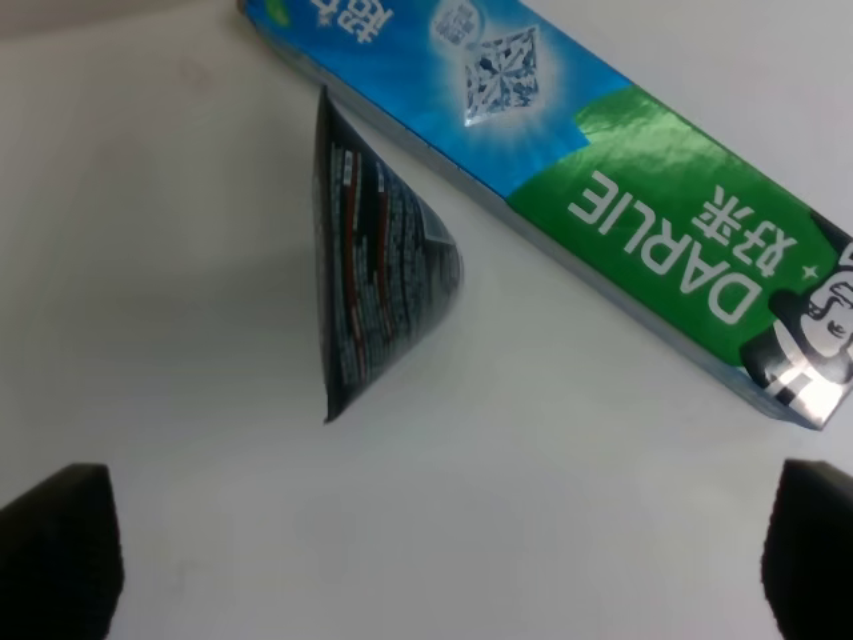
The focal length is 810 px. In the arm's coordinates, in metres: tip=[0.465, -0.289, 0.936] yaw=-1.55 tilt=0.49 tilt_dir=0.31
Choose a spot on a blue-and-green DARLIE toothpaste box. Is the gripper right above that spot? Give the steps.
Blue-and-green DARLIE toothpaste box: at (729, 267)
Where the gripper would land: (494, 436)
Gap right in the picture ~ 0.076 m
Gap up in the picture ~ 0.057 m
Picture right, in the arm's axes = (cos(yaw), sin(yaw)) = (cos(-1.55), sin(-1.55)) = (0.021, -1.000)
Picture up, in the arm's axes = (-sin(yaw), cos(yaw)) = (1.000, 0.021)
Move = gap right * picture right + gap up * picture up = 0.076 * (0.021, -1.000) + 0.057 * (1.000, 0.021) = (0.059, -0.075) m
New position = tip + move = (0.465, -0.289) + (0.059, -0.075) = (0.524, -0.364) m
Distance to move = sqrt(0.059**2 + (-0.075)**2) = 0.095 m
Lined up (within 0.02 m)? 0.095 >= 0.02, so no
